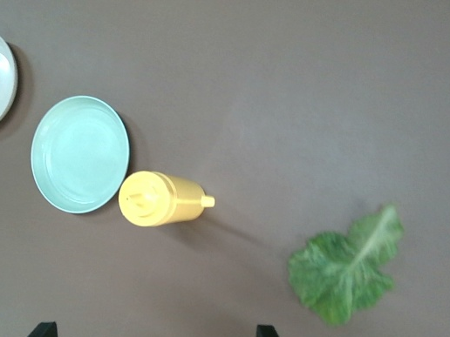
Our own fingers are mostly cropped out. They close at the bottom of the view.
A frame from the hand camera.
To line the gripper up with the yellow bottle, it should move 1.8 cm left and 4.7 cm up.
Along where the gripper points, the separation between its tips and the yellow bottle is 21.5 cm.
